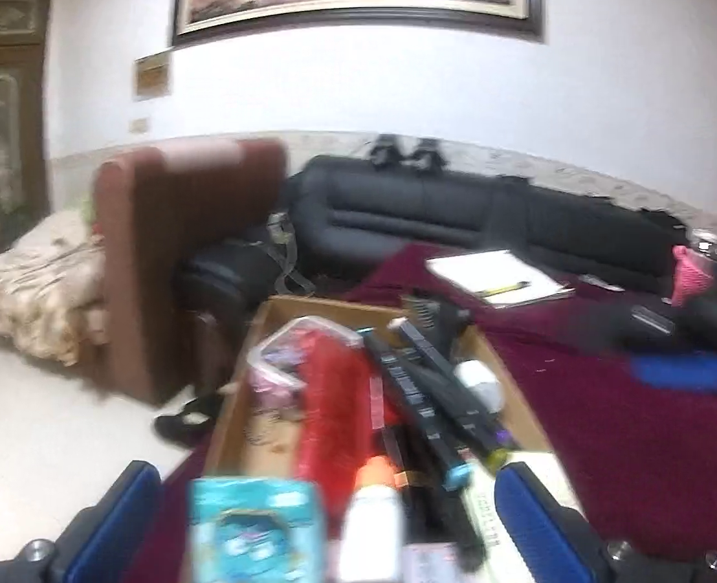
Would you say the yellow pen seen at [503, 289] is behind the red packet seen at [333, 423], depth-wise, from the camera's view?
yes
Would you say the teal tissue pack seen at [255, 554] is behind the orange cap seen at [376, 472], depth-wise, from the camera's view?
no
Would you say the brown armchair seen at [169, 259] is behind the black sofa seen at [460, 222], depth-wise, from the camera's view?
no
